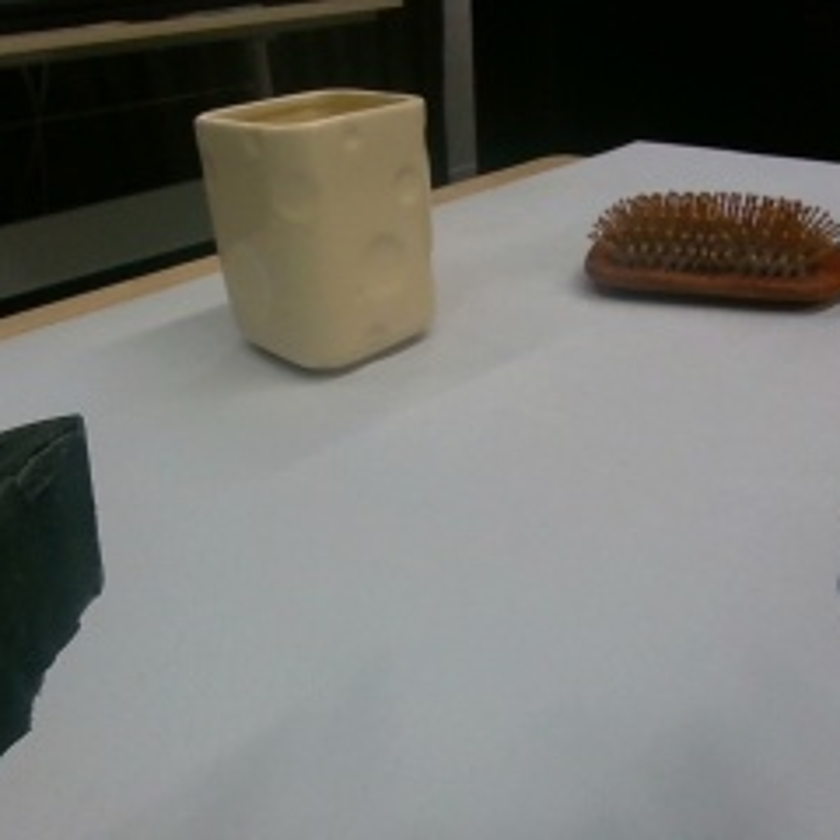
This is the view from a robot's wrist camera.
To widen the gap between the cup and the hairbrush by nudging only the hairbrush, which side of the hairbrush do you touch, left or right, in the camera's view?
Left.

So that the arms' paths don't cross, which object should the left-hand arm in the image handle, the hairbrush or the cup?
The cup.

